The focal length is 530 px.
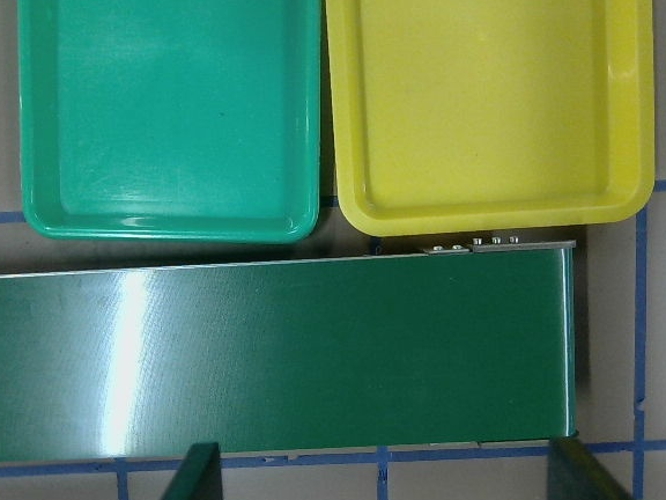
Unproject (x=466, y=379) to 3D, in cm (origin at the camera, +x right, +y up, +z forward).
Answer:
(10.5, -10.1, 41.6)

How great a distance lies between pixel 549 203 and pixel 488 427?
0.650 feet

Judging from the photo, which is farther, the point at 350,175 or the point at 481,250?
the point at 350,175

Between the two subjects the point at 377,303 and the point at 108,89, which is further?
the point at 108,89

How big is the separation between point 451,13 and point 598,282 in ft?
0.890

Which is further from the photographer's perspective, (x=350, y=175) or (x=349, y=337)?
(x=350, y=175)

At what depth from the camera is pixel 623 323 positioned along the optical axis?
0.478 metres

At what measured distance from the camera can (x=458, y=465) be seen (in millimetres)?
493

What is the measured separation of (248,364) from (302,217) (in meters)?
0.130

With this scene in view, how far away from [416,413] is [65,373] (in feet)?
0.919

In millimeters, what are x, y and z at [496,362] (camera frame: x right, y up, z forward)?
(128, -88, 415)

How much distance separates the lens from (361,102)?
0.467 meters

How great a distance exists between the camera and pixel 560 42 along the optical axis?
18.07 inches

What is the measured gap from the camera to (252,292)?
417mm

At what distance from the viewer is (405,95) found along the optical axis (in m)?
0.467

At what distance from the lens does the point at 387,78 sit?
1.528ft

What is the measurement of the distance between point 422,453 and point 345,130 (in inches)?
11.87

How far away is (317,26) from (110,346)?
0.308m

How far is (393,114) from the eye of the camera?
0.468 meters

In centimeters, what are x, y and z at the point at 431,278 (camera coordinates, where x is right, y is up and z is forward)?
(7.7, -2.2, 41.2)

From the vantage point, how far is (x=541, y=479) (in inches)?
19.36
